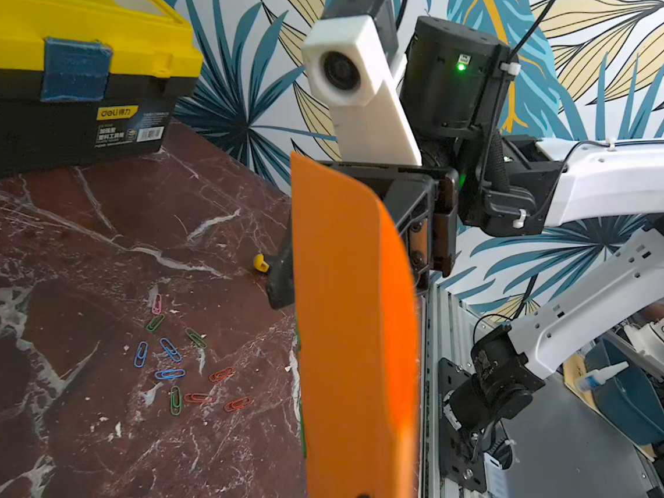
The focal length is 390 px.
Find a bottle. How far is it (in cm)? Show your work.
Location: (594, 379)
Edge pixels: (576, 387), (628, 363)
Apparent size = sqrt((628 - 576)**2 + (387 - 363)**2) = 57 px
True size ~ 11.7 cm
Distance = focal length * true size / apparent size = 390 * 11.7 / 57 = 80.1 cm
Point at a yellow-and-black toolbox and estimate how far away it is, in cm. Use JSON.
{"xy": [4, 57], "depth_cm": 32.6}
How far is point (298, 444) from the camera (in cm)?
41.2
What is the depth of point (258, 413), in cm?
40.9
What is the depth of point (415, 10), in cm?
59.9
